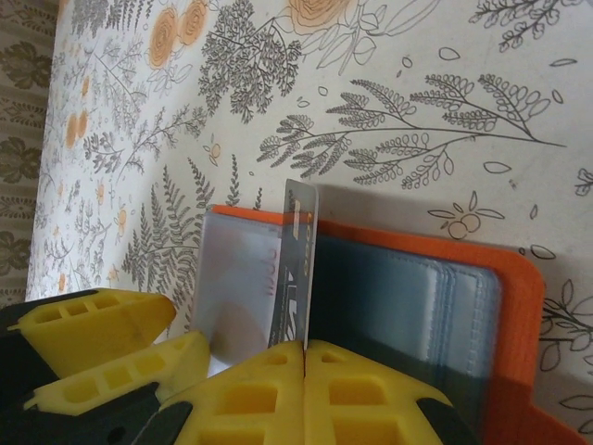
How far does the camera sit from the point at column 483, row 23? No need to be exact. 10 cm
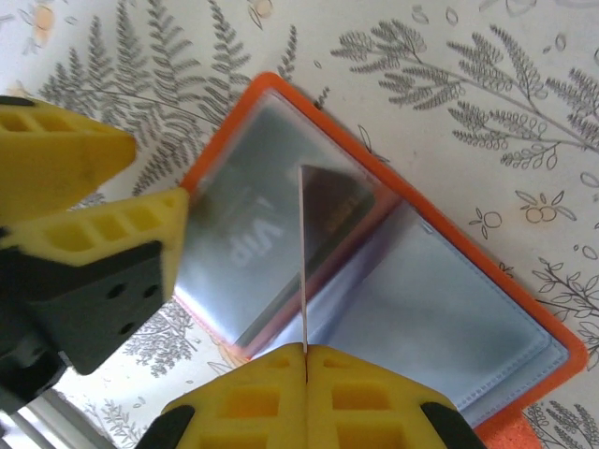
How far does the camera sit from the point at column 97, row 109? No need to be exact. 18 cm
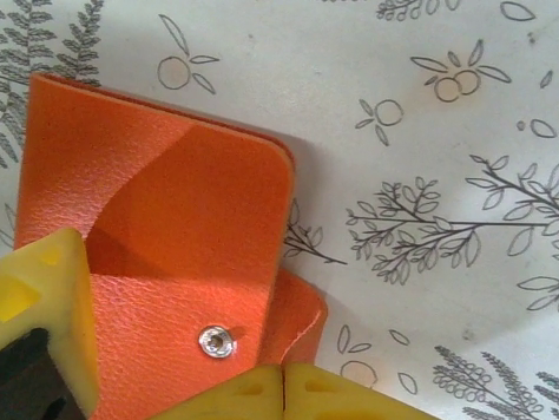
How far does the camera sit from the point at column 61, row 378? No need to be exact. 9 cm
